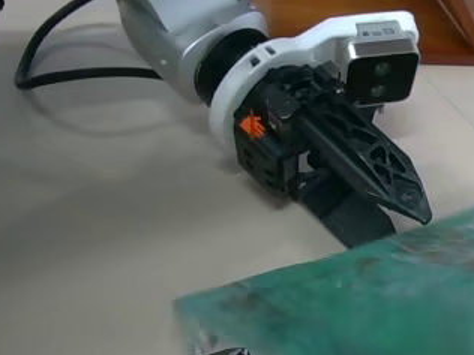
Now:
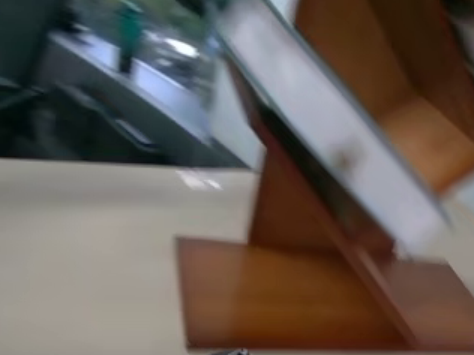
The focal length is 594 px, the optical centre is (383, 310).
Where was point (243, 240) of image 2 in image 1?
out of view
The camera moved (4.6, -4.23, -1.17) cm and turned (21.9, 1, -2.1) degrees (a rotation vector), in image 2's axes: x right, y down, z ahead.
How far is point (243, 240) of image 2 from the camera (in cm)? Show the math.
Same point in image 1: out of view, so can't triangulate
Depth by eye: about 58.3 cm
